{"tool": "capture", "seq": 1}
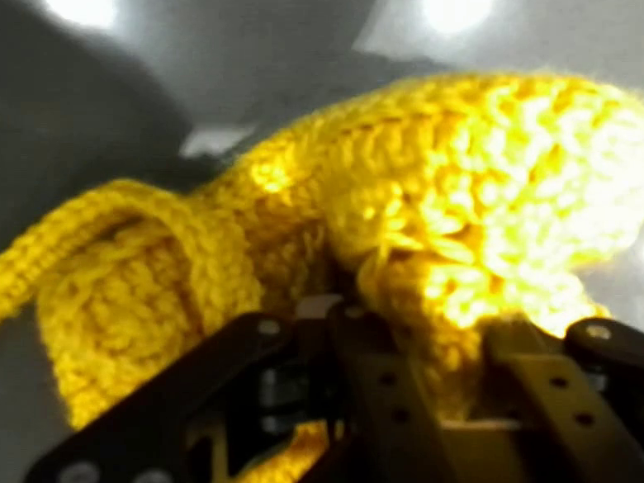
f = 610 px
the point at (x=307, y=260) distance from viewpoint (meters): 0.146
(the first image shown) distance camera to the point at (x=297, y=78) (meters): 0.175
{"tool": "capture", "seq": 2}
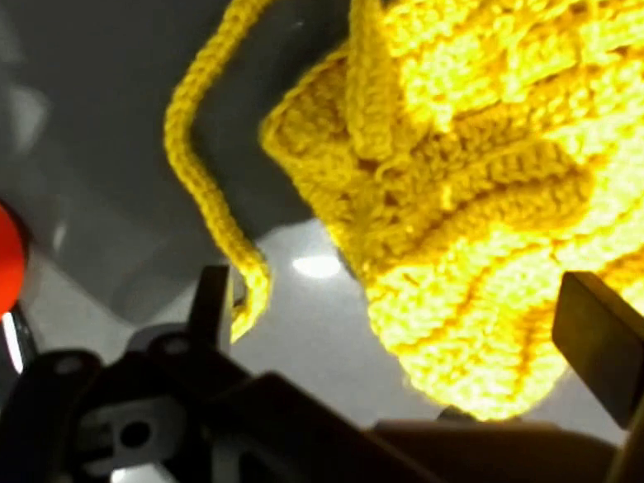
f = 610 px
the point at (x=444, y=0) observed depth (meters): 0.192
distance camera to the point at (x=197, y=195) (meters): 0.233
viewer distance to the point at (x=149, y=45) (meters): 0.227
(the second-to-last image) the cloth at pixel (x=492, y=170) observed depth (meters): 0.124
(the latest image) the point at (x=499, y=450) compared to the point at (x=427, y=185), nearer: point at (x=499, y=450)
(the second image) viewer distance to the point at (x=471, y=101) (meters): 0.191
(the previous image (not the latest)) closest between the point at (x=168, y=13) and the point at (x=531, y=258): point at (x=531, y=258)
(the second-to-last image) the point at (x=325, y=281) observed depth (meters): 0.148
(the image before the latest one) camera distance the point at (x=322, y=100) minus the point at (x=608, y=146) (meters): 0.048
